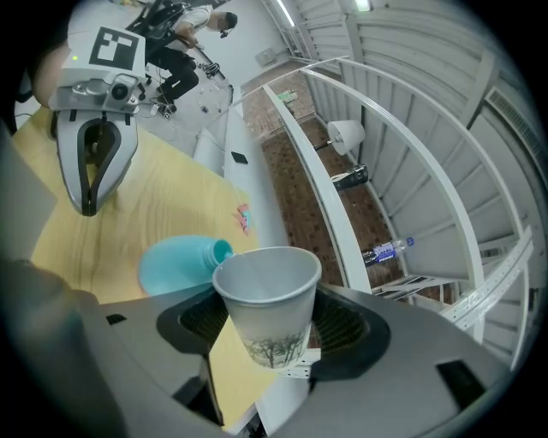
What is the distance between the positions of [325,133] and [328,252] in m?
1.247

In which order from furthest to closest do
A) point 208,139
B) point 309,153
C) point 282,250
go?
point 208,139 → point 309,153 → point 282,250

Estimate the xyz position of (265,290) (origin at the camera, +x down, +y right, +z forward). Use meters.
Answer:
(0.057, -0.004, 0.097)

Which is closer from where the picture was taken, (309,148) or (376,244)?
(309,148)

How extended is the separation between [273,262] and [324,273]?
941mm

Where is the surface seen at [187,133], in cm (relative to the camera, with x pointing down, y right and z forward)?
(-101.6, -97.8, 121.0)

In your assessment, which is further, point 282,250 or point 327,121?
point 327,121

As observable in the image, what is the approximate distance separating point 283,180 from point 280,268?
1281mm

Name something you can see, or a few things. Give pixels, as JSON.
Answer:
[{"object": "cup", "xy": [266, 300]}]

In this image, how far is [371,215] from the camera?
0.838 m

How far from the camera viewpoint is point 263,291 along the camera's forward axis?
0.317 ft

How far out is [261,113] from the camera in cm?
195.9

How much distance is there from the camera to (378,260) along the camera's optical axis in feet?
1.173

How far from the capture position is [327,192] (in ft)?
1.280

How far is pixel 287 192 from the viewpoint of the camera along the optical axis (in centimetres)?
123.7

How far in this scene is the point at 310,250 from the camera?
978mm

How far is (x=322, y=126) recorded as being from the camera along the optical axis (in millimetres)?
1261

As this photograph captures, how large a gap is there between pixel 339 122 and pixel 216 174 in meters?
0.729
